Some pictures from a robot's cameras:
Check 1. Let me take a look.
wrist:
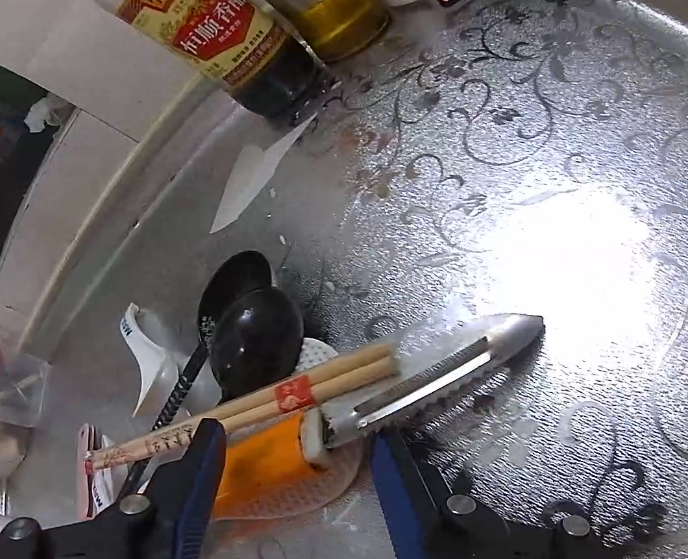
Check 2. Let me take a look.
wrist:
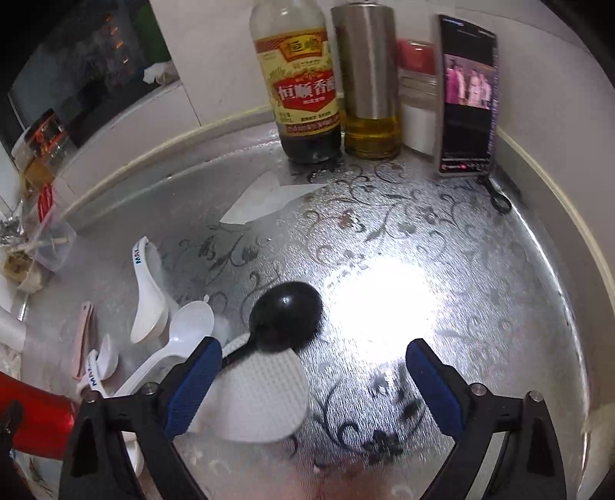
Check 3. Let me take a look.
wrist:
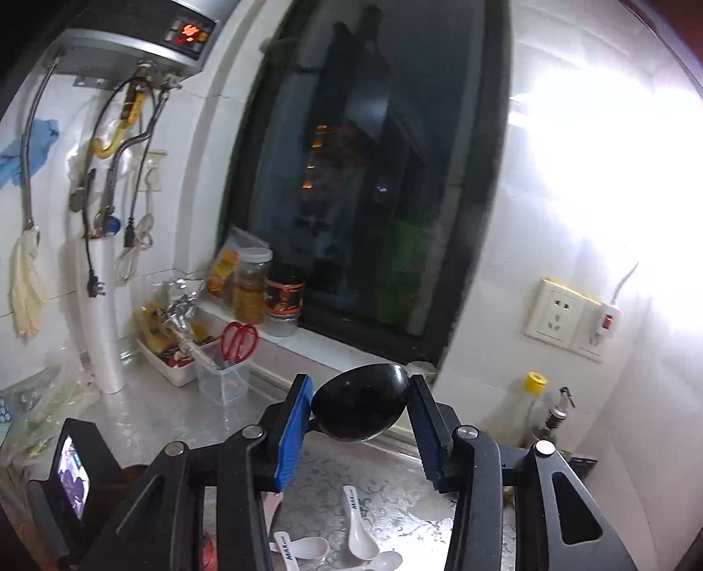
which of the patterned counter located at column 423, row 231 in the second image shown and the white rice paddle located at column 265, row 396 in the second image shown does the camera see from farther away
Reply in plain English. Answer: Of the patterned counter located at column 423, row 231 in the second image shown and the white rice paddle located at column 265, row 396 in the second image shown, the more distant from the viewpoint is the patterned counter.
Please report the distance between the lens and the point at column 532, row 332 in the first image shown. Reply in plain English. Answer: The point at column 532, row 332 in the first image shown lies at roughly 109 mm from the camera.
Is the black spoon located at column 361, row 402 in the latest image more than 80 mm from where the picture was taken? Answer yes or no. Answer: Yes.
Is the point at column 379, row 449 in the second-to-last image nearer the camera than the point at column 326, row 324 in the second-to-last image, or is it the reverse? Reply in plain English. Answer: The point at column 379, row 449 in the second-to-last image and the point at column 326, row 324 in the second-to-last image differ in depth, and the closer of them is the point at column 379, row 449 in the second-to-last image.
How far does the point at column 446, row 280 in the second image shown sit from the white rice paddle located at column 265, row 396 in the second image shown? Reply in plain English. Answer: The Euclidean distance from the white rice paddle located at column 265, row 396 in the second image shown to the point at column 446, row 280 in the second image shown measures 139 mm.
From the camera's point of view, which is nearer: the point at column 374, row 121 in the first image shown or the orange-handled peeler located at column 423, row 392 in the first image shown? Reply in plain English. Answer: From the camera's viewpoint, the closer of the point at column 374, row 121 in the first image shown and the orange-handled peeler located at column 423, row 392 in the first image shown is the orange-handled peeler located at column 423, row 392 in the first image shown.
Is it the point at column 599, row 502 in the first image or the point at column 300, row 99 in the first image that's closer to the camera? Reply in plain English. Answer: Weighing the point at column 599, row 502 in the first image against the point at column 300, row 99 in the first image for camera distance, the nearer is the point at column 599, row 502 in the first image.
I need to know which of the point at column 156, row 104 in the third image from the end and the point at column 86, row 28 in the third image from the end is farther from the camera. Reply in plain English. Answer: Of the pair the point at column 156, row 104 in the third image from the end and the point at column 86, row 28 in the third image from the end, the one farther out is the point at column 156, row 104 in the third image from the end.
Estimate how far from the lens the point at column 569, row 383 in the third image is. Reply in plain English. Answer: Measured from the camera, the point at column 569, row 383 in the third image is 329 mm away.
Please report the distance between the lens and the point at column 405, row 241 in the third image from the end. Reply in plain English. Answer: In camera coordinates, the point at column 405, row 241 in the third image from the end has a depth of 156 mm.
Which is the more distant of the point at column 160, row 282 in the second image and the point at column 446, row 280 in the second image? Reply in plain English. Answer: Of the point at column 160, row 282 in the second image and the point at column 446, row 280 in the second image, the camera is farther from the point at column 160, row 282 in the second image.
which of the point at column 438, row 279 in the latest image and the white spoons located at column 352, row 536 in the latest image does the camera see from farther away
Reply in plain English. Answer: Out of the point at column 438, row 279 in the latest image and the white spoons located at column 352, row 536 in the latest image, the one further from the camera is the point at column 438, row 279 in the latest image.
